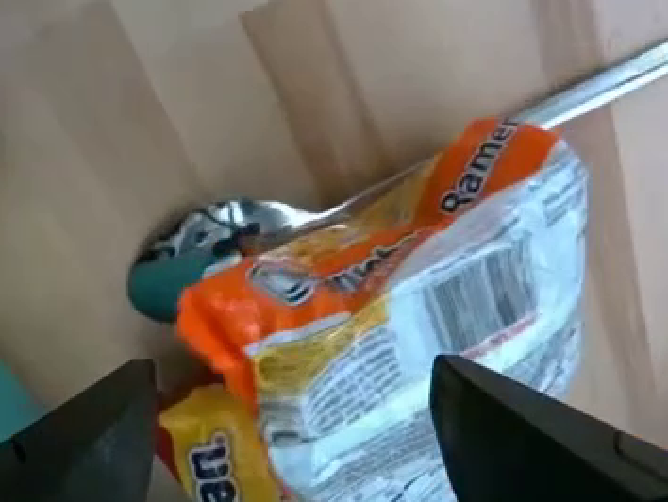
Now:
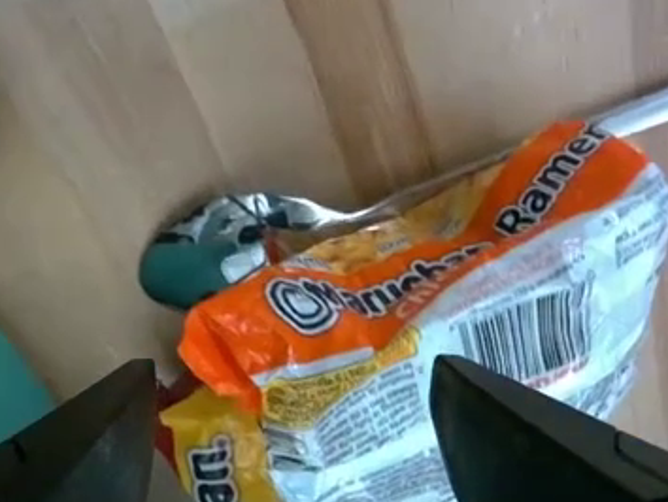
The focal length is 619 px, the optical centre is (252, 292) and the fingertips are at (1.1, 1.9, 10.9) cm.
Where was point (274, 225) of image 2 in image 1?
[248, 234]
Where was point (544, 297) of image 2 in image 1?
[490, 255]
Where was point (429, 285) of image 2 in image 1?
[390, 260]
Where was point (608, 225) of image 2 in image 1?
[534, 190]
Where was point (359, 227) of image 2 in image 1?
[322, 227]
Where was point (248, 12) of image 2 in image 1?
[213, 39]
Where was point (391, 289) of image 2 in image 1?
[356, 271]
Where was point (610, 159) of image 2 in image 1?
[527, 140]
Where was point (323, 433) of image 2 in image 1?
[315, 400]
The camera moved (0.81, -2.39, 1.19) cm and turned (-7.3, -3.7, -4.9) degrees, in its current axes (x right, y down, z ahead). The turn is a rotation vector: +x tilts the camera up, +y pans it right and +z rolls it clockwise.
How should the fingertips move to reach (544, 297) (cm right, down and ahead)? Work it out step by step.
In image 1: (490, 255)
Lens distortion: small
With the camera's turn undone = (490, 255) rotated by (7.3, 3.7, 4.9) degrees = (547, 196)
Shift in y = 196 − 297 = -101 px
Pixels from centre = 196 − 292 = -96 px
Depth = (focal length × move down − pixels from centre × move ahead) / shift = (619 × (-2.39) − (-96) × 1.19) / (-101) = (-1479.41 − (-114.24)) / (-101) = -1365.17 / (-101) = 13.5 cm
Right of the camera = (x − centre x) × depth / focal length = (544 − 252) × 13.5 / 619 = 6.4 cm
Down from the camera = (y − centre y) × depth / focal length = (297 − 292) × 13.5 / 619 = 0.1 cm
Offset = (right, down, depth) − fingertips = (6.4, 0.1, 13.5) − (1.1, 1.9, 10.9) = (5.3, -1.8, 2.6) cm
If I closed now, would that point be between the fingertips? no
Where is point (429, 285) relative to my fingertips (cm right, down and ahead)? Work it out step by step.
In image 1: (390, 260)
Lens distortion: small
With the camera's turn undone = (390, 260) rotated by (7.3, 3.7, 4.9) degrees = (441, 193)
Shift in y = 193 − 285 = -92 px
Pixels from centre = 193 − 292 = -99 px
Depth = (focal length × move down − pixels from centre × move ahead) / shift = (619 × (-2.39) − (-99) × 1.19) / (-92) = (-1479.41 − (-117.81)) / (-92) = -1361.6 / (-92) = 14.8 cm
Right of the camera = (x − centre x) × depth / focal length = (429 − 252) × 14.8 / 619 = 4.2 cm
Down from the camera = (y − centre y) × depth / focal length = (285 − 292) × 14.8 / 619 = -0.2 cm
Offset = (right, down, depth) − fingertips = (4.2, -0.2, 14.8) − (1.1, 1.9, 10.9) = (3.1, -2.1, 3.9) cm
If I closed now, would that point be between the fingertips? no
